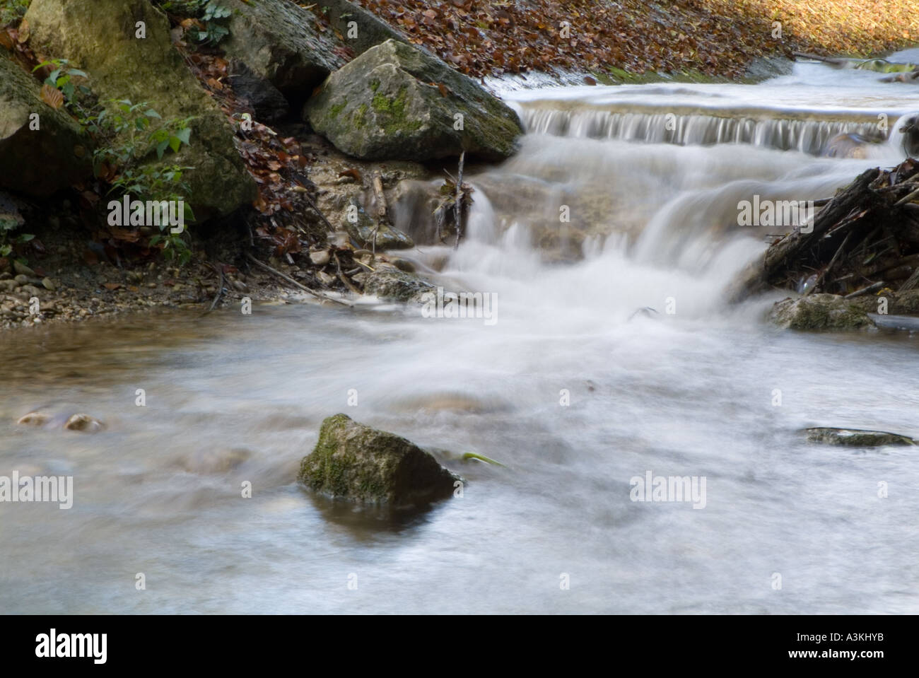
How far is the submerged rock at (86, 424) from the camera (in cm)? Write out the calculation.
Opposite edges: (65, 421), (104, 425)
Physical size ~ 17.7 cm
Size in pixels = sqrt((104 - 65)**2 + (425 - 421)**2) = 39 px
Focal length ~ 850 px
Depth = focal length * physical size / size in pixels = 850 * 17.7 / 39 = 385.8 cm
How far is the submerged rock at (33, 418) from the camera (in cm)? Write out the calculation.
Opposite edges: (18, 419), (48, 421)
Physical size ~ 13.9 cm
Size in pixels = sqrt((48 - 18)**2 + (421 - 419)**2) = 30 px
Depth = focal length * physical size / size in pixels = 850 * 13.9 / 30 = 393.8 cm
